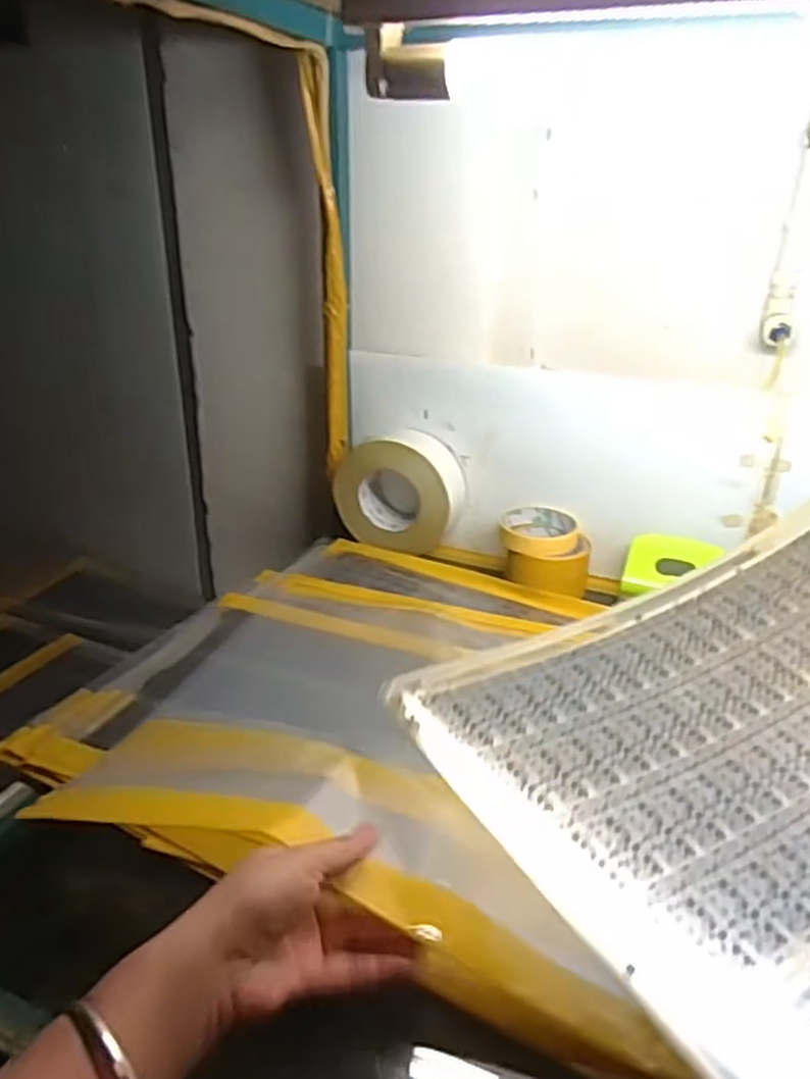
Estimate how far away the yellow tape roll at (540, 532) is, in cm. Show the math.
Edges: (499, 532), (581, 532)
Physical span ≈ 8.8 cm
Span in the image = 581 - 499 = 82 px
Focal length ≈ 750 px
Distance = focal length * physical span / span in the image = 750 * 8.8 / 82 = 80.5 cm
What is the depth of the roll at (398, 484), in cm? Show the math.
Edges: (331, 491), (466, 491)
Physical span ≈ 15.5 cm
Span in the image = 466 - 331 = 135 px
Distance = focal length * physical span / span in the image = 750 * 15.5 / 135 = 86.1 cm
